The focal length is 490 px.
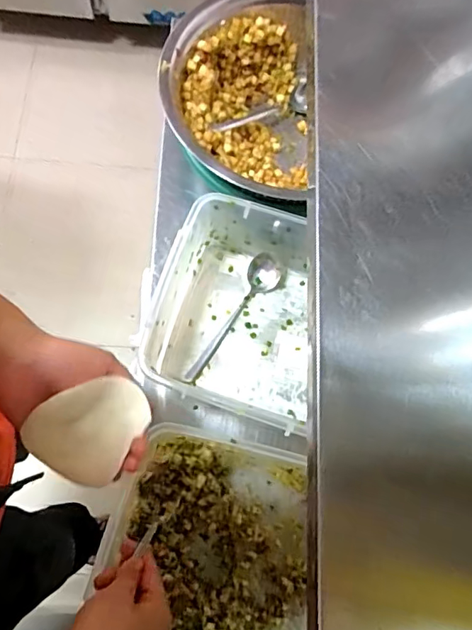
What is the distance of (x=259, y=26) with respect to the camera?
25.82 inches

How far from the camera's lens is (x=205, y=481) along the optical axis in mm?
506

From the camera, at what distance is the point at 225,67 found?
666mm

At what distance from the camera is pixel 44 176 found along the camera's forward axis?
1.55 metres

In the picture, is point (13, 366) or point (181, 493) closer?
point (13, 366)

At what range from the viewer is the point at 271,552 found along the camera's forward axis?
566 mm

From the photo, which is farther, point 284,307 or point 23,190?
point 23,190

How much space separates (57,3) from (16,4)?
0.14m

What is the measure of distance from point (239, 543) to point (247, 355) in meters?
0.22

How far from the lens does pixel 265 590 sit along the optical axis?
55.3 cm

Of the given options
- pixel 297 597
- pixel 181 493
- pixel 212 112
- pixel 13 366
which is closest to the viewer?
pixel 13 366

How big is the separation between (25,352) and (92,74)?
1591 millimetres

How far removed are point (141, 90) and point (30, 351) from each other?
155.1 cm

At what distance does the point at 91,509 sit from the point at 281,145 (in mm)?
1005

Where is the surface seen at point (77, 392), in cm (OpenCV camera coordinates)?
(-12.9, 6.3, 40.1)

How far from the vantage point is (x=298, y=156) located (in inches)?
27.03

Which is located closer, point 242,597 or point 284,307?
point 242,597

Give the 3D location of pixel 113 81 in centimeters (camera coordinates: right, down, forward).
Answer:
(-42.5, -80.7, 170.4)

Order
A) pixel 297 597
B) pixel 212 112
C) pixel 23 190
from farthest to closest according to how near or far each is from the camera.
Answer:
pixel 23 190 → pixel 212 112 → pixel 297 597

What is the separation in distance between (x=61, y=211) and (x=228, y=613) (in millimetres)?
1307

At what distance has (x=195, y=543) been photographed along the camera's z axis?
1.858ft

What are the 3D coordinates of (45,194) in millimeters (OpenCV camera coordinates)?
(-597, -379, 1547)

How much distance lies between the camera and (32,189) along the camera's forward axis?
5.073 ft
